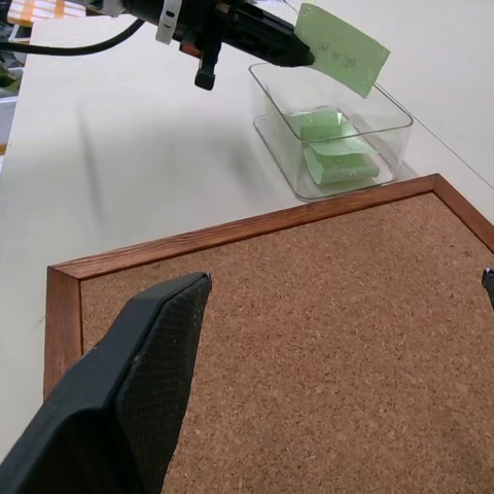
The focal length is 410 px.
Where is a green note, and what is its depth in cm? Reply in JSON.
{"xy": [348, 56], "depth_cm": 30.3}
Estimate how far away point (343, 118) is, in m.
0.379
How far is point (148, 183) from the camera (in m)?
0.323
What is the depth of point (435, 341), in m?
0.224
